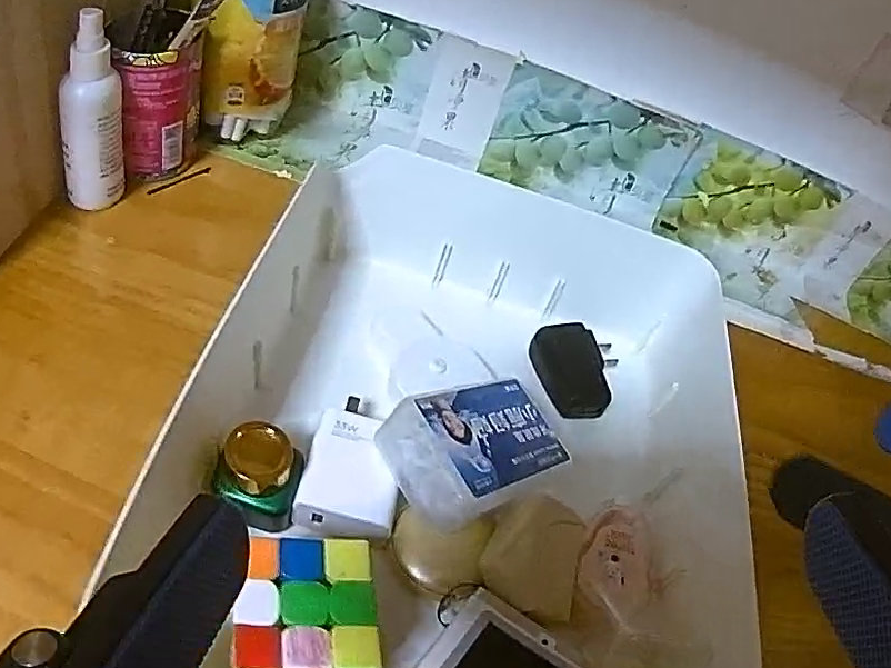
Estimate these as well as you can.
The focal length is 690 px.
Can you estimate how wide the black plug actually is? 1.7 inches
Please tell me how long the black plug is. 2.4 inches
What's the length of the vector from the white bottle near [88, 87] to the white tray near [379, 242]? 8.3 inches
